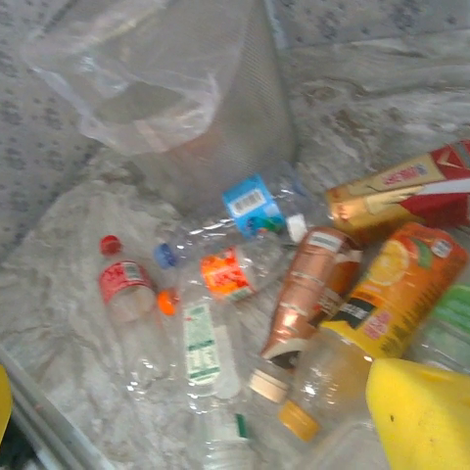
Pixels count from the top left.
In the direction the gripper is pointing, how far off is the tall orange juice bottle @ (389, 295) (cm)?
18.4 centimeters
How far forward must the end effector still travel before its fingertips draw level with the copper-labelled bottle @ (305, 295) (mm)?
217 millimeters
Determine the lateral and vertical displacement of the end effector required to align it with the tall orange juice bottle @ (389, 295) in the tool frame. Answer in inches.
Right by 6.4 inches, then down by 4.0 inches
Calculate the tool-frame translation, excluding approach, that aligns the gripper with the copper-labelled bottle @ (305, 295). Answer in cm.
Right by 10.9 centimeters, then down by 12.2 centimeters
